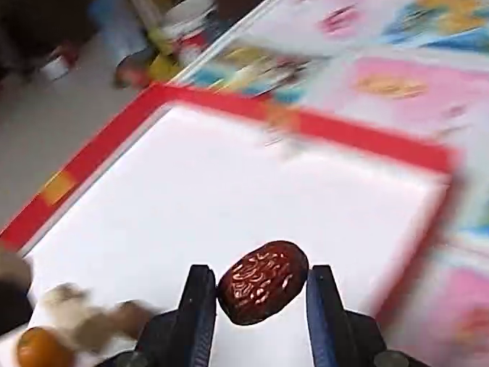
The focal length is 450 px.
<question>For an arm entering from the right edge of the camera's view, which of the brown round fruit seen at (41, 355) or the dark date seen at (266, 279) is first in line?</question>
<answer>the dark date</answer>
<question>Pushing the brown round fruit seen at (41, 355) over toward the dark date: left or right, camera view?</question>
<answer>right</answer>
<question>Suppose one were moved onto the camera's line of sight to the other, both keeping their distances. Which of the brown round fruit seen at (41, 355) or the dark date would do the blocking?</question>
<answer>the dark date</answer>
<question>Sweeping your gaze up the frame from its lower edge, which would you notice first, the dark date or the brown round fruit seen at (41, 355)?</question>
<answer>the brown round fruit</answer>
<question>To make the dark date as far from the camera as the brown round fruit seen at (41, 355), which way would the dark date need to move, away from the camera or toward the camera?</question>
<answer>away from the camera</answer>
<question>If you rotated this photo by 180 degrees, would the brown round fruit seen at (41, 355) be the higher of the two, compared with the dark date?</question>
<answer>yes</answer>
